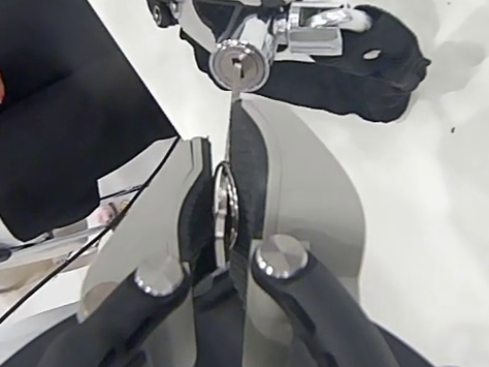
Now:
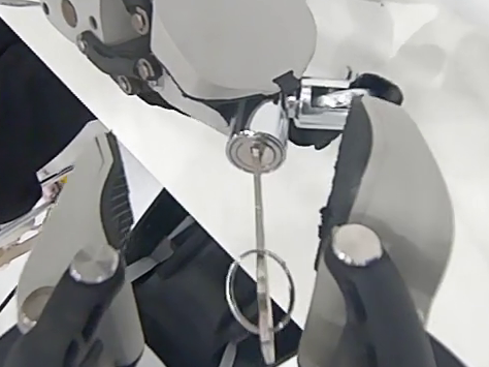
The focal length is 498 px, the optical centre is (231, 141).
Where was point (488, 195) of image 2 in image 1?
out of view
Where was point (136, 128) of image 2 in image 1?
[197, 120]
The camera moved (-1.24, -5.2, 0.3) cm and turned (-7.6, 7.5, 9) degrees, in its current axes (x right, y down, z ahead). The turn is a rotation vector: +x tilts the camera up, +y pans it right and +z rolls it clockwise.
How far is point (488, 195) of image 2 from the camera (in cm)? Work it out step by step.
Match in image 1: out of view, so can't triangulate
Depth ≈ 26.2 cm
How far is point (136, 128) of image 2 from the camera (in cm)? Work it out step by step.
Match in image 1: (197, 120)
Lens distortion: small
With the camera's turn undone = (197, 120) rotated by (7.6, -7.5, -9) degrees = (121, 63)
Disparity in y = 63 - 128 = -65 px
Pixels from centre = 63 - 141 = -78 px
Depth = (focal length · move down - pixels from centre · move ahead) / disparity = (498 · (-5.2) - (-78) · 0.3) / (-65) = (-2589.6 - (-23.4)) / (-65) = -2566.2 / (-65) = 39.5 cm
